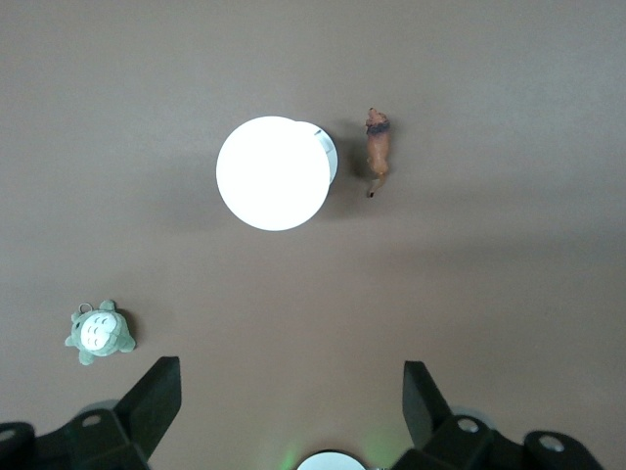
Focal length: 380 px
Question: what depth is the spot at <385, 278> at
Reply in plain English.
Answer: I'd say 63.8 cm.

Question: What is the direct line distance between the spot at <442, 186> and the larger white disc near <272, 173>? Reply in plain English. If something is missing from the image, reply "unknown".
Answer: Somewhere around 32.6 cm.

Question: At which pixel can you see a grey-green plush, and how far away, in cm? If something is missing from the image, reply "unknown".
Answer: <100, 333>, 61.9 cm

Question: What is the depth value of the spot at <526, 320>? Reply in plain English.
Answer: Somewhere near 64.1 cm.

